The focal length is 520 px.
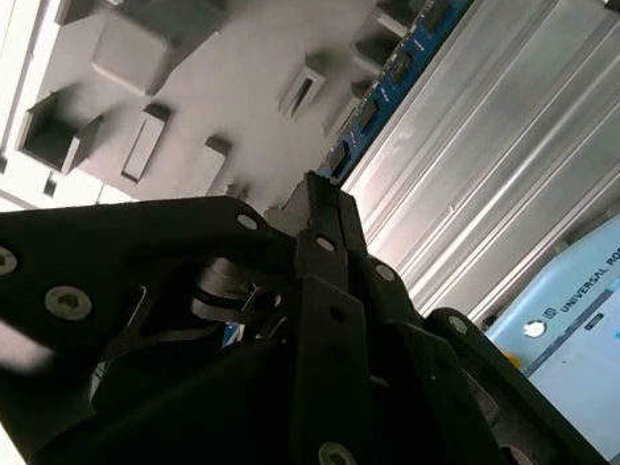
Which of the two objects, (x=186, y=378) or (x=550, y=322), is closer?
(x=186, y=378)

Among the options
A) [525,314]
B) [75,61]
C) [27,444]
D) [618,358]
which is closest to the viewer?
[27,444]

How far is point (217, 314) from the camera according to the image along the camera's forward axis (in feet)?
0.367

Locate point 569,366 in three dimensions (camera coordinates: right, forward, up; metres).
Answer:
(0.216, 0.441, -0.113)

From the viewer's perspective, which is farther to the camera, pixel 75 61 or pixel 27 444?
pixel 75 61

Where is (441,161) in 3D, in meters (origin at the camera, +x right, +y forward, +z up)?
(0.095, 0.385, 0.051)

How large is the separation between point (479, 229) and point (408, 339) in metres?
0.332

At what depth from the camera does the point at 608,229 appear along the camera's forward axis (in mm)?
375

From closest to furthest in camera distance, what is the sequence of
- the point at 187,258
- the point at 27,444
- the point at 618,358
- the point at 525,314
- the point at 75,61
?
the point at 27,444, the point at 187,258, the point at 75,61, the point at 525,314, the point at 618,358

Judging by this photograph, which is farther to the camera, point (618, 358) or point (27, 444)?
point (618, 358)

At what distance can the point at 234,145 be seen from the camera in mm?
374

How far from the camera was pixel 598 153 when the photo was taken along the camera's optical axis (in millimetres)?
380

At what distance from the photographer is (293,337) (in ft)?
0.293

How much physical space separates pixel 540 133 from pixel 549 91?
29 millimetres

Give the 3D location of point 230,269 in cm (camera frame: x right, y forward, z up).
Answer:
(-1.7, 11.0, -0.8)

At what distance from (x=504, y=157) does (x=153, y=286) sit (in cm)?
33.7

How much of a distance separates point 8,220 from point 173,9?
0.226 metres

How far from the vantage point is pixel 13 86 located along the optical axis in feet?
1.186

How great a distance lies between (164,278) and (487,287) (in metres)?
0.383

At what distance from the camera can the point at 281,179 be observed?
0.388 meters

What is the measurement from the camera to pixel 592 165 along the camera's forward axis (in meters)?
0.384

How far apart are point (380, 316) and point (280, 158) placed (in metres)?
0.278

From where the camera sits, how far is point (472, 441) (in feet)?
0.265
